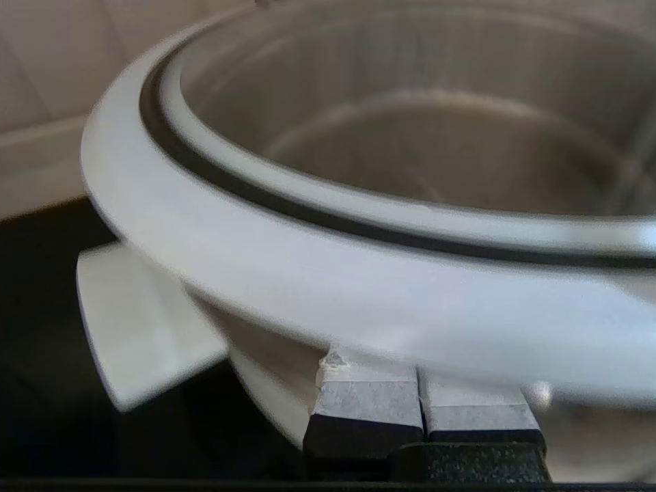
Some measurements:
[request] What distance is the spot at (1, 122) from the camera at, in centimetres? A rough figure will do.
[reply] 41
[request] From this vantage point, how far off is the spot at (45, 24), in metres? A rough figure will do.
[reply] 0.38
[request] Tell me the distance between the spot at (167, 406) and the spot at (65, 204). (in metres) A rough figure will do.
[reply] 0.20
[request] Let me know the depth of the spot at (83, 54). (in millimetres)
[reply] 398
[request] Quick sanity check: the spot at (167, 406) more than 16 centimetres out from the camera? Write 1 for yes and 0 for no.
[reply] 1
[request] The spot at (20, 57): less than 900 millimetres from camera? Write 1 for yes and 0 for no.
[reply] 1
